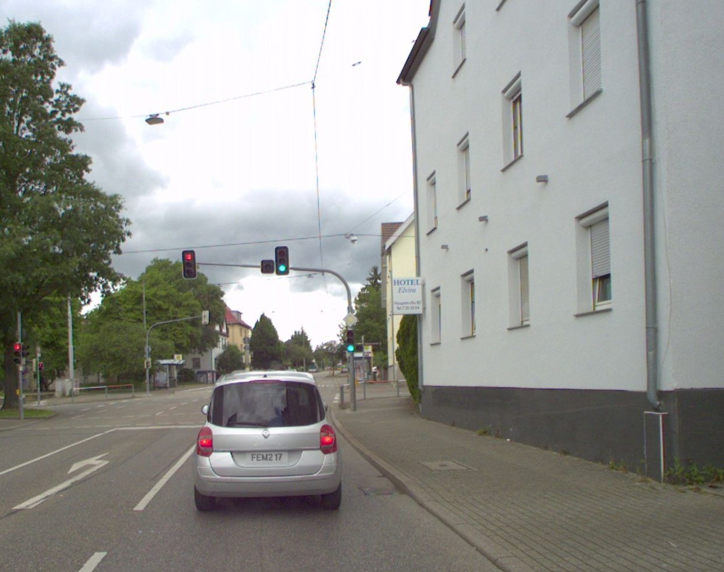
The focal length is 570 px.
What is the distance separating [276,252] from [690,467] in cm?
1602

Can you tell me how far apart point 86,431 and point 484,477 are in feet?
40.2

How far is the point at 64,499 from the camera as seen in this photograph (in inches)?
244

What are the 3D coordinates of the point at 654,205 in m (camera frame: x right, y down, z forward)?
(3.32, -0.86, 7.61)

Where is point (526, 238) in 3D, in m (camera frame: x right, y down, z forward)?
(2.70, -0.74, 10.66)

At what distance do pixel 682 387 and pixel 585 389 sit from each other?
1714mm

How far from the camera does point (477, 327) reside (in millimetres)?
12634

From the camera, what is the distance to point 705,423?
23.4 ft

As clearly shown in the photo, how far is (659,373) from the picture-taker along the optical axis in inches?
288

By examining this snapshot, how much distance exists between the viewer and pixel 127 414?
72.5 feet

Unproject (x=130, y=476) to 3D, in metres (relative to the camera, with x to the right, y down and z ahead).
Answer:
(-3.48, 2.78, 7.76)

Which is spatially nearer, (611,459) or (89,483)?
(89,483)

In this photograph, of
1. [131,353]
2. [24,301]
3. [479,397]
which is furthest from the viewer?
[131,353]

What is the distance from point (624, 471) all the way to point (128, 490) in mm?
6372

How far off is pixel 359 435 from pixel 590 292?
5.68 meters

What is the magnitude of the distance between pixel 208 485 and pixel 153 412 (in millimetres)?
18562

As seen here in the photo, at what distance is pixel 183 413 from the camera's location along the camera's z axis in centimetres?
2145

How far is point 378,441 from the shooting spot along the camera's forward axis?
11495mm

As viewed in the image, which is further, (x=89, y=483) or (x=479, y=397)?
(x=479, y=397)

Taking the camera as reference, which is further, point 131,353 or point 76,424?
point 131,353

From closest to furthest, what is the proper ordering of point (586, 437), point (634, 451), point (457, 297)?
point (634, 451) → point (586, 437) → point (457, 297)

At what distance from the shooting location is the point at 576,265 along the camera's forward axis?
9218 millimetres

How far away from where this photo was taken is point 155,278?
6424cm
